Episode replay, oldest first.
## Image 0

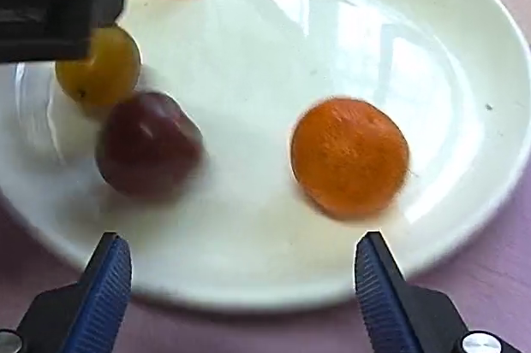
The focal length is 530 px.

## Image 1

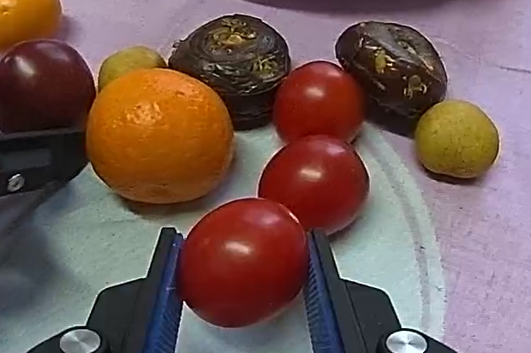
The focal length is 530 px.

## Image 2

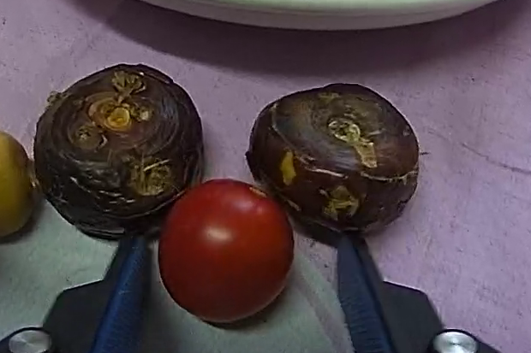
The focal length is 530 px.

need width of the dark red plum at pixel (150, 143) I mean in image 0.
38mm
